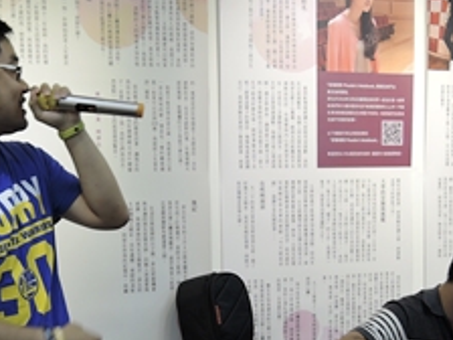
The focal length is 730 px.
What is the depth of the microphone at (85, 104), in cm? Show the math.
Edge pixels: (39, 101), (144, 109)
True span across the view ≈ 22.2 cm
Apparent span = √((144 - 39)² + (109 - 101)²) = 105 px
Depth = focal length × true span / apparent span = 730 × 22.2 / 105 = 154.3 cm
